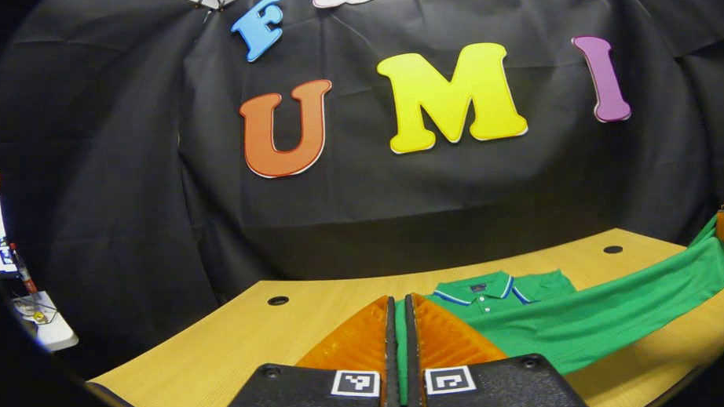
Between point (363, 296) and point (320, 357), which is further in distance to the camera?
point (363, 296)

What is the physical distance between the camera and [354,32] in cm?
58.4

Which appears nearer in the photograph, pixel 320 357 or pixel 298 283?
pixel 320 357

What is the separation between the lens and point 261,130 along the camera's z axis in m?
0.67

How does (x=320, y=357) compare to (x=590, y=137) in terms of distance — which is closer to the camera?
(x=320, y=357)

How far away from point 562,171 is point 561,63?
0.35 meters

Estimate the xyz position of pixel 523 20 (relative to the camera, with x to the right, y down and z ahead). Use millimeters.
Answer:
(438, -613, 428)

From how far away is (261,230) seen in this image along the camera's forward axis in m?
0.69

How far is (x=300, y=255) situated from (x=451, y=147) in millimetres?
514

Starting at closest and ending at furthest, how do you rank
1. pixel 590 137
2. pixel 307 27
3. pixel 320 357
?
1. pixel 320 357
2. pixel 590 137
3. pixel 307 27

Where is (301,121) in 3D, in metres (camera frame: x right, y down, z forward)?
(-0.171, -0.248, 0.644)

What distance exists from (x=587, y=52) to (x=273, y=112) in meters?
0.93

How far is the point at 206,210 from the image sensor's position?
70.3cm

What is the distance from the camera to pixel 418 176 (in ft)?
1.92

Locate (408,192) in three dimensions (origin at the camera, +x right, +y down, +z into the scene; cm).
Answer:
(11.2, -3.0, 59.5)

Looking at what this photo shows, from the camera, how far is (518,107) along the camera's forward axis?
0.50m

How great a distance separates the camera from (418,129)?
1.881 ft

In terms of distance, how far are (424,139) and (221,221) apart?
26.02 inches

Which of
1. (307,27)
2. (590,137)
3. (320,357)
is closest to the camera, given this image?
(320,357)

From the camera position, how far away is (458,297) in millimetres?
423

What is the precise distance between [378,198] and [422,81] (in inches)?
13.98

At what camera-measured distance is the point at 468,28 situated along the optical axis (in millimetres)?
498

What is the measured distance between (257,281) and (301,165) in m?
0.44
